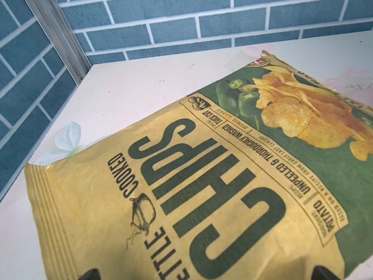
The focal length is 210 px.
To point the jaws dead-on at the yellow-olive chips bag at (237,192), how much should they move horizontally and vertically in the gripper's frame (metres)?
Right by 0.020 m, up by 0.014 m.
What is the remaining forward travel for the fingers to reach the yellow-olive chips bag at (237,192) (metres)?
0.037 m.
